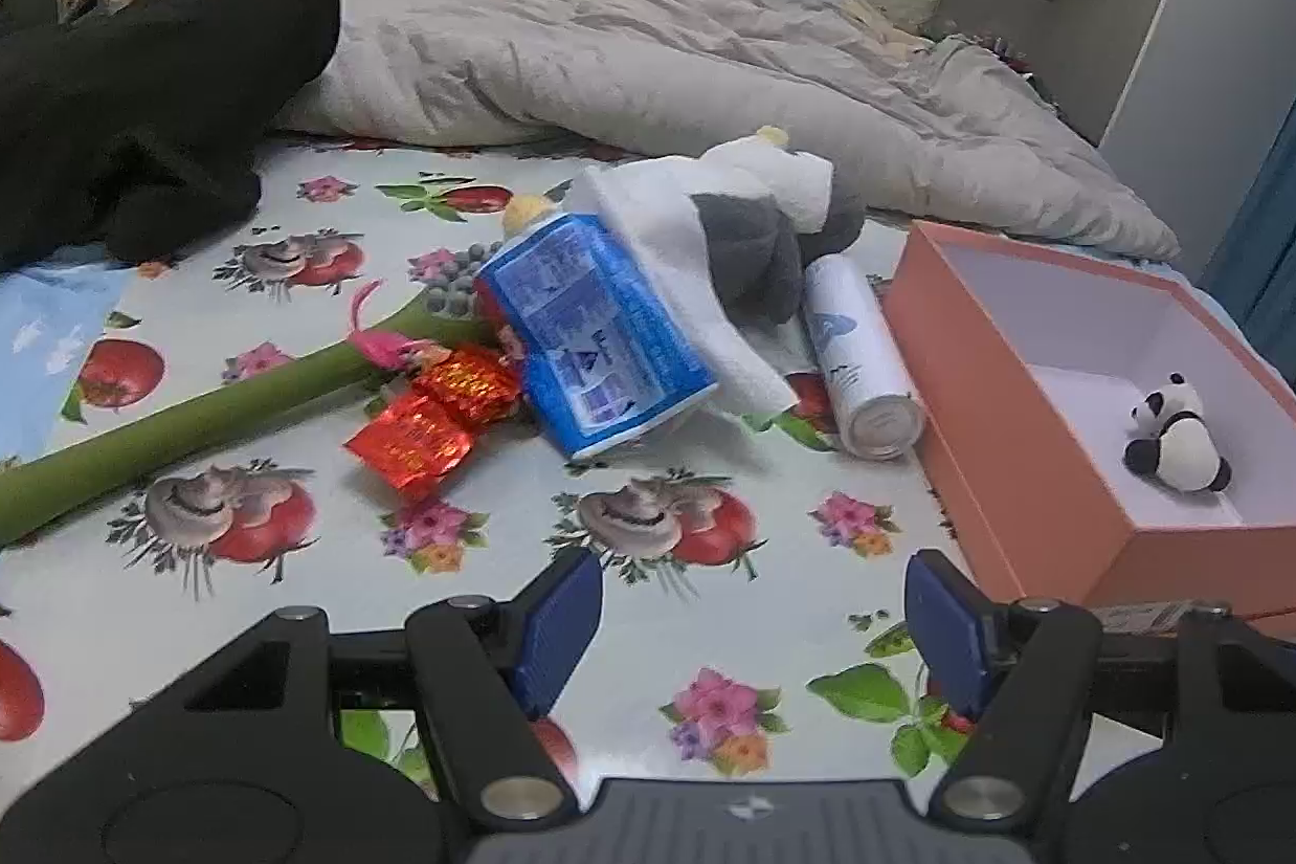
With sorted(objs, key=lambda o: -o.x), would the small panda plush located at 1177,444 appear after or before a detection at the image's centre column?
before
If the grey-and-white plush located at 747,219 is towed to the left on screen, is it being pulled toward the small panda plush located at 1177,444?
no
